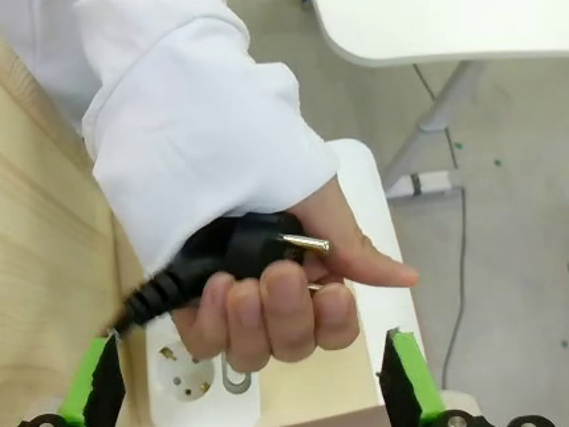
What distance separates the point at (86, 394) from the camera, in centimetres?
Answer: 10.1
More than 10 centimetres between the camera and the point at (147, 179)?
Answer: Yes.
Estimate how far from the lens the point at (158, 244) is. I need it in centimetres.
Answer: 20.7
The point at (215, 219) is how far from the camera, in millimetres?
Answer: 212
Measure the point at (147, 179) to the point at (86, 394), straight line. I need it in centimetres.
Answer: 11.6
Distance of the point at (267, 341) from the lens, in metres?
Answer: 0.197
